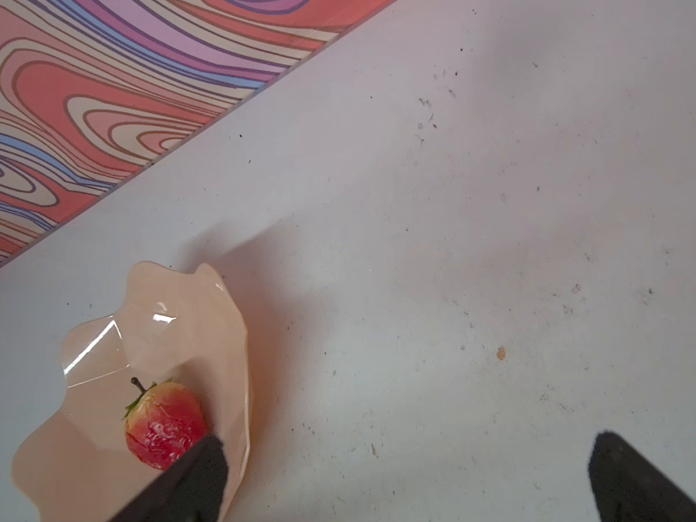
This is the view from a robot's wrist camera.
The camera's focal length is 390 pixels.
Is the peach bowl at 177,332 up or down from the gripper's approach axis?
down
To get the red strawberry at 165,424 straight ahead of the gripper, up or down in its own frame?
down
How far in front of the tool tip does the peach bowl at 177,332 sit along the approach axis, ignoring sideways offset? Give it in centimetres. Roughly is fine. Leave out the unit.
23
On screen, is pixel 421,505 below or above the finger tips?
Below
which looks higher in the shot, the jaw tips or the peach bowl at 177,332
The peach bowl at 177,332
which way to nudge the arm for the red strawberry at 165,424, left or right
left
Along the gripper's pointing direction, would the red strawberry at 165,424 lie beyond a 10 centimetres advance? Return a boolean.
True
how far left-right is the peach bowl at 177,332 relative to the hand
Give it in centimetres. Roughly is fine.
21 left
